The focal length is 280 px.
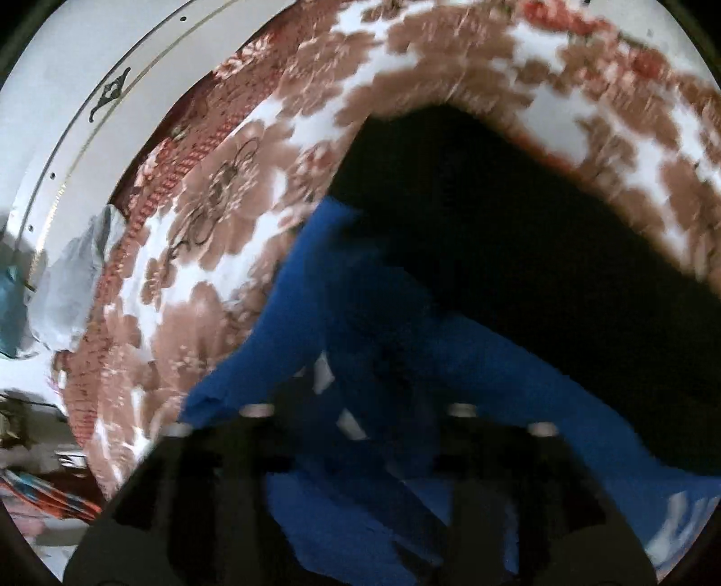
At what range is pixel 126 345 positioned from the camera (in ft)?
0.913

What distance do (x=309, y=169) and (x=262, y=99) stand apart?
0.695 ft

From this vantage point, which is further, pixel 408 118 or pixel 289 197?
pixel 289 197

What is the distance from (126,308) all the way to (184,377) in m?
0.187

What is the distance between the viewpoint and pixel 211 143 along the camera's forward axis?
33.8 centimetres

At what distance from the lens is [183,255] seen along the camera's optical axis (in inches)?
11.29

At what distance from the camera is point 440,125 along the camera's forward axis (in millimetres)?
180

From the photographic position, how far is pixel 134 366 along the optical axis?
0.859 ft

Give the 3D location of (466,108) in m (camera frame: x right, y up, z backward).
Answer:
(0.107, 0.184, -0.219)

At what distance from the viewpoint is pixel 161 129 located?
0.401 metres

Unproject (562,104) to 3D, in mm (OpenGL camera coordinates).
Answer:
(219, 203, -186)

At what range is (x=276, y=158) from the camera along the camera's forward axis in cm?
27.8

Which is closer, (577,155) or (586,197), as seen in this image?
(586,197)

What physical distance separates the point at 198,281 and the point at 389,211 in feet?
0.703

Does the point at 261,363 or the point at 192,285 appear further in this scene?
the point at 192,285

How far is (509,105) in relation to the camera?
204mm
